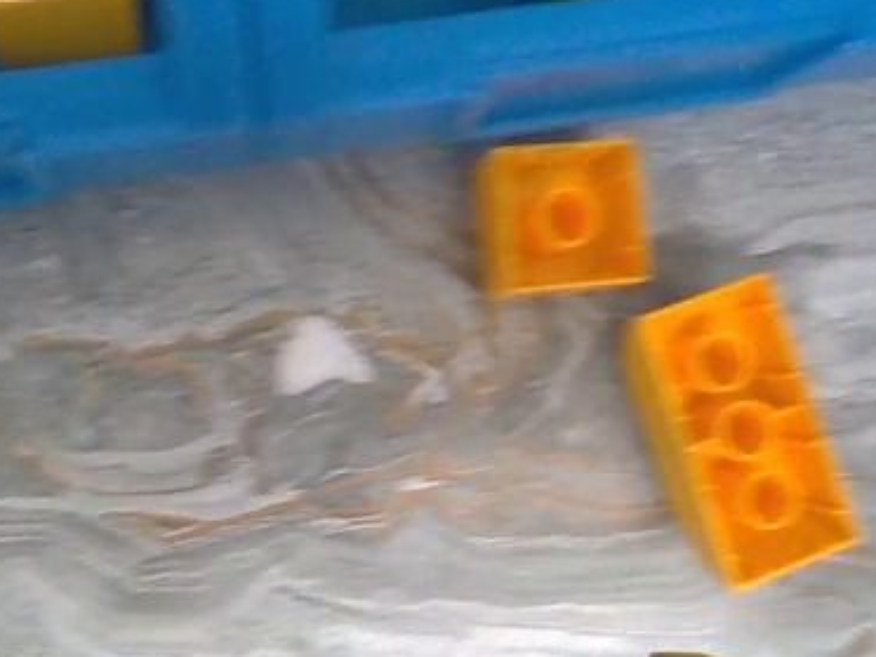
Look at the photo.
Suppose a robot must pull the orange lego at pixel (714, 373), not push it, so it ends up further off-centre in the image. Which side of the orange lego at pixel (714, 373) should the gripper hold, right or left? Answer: Right.
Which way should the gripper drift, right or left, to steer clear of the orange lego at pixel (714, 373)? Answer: Left.
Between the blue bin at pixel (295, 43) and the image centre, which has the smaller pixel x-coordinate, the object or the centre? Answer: The object.
